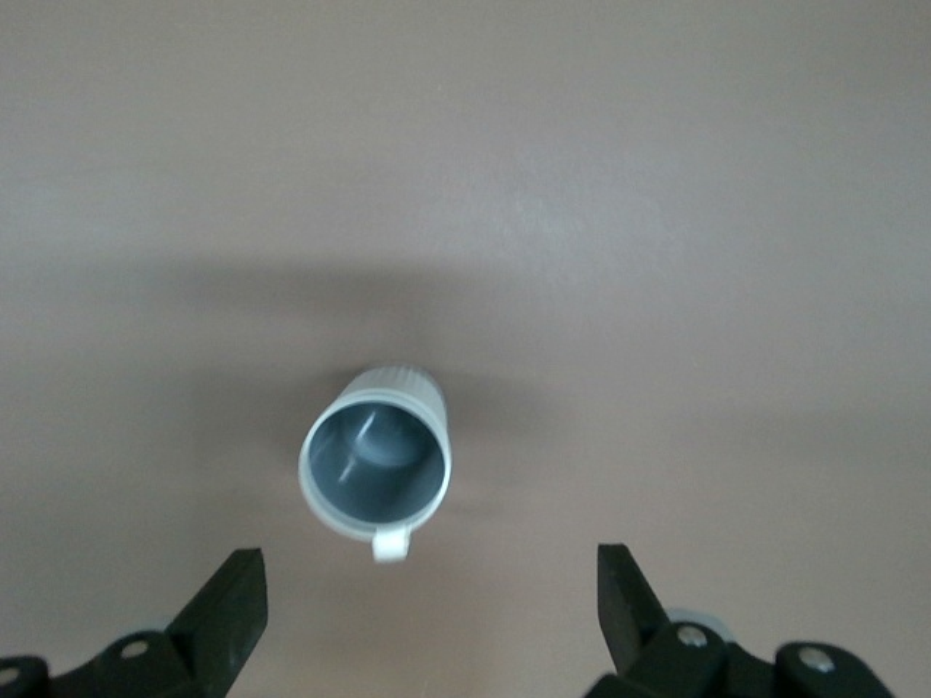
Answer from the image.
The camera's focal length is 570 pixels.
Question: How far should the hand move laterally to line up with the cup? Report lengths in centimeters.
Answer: left: 5.4 centimetres

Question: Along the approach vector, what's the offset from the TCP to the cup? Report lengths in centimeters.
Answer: roughly 23.7 centimetres

